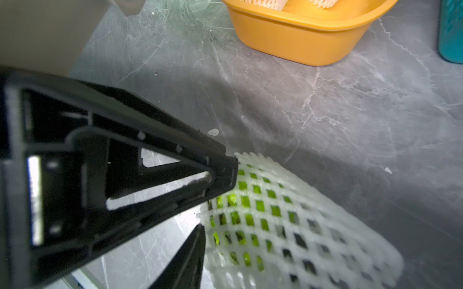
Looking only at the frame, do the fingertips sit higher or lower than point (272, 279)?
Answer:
Higher.
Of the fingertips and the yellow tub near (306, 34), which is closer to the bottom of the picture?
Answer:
The fingertips.
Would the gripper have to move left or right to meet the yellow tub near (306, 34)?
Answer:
Right.
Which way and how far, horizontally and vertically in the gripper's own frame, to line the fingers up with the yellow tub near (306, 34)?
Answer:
Right 5.7 centimeters, up 10.2 centimeters.
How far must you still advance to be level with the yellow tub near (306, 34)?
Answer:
Approximately 10.1 centimeters.
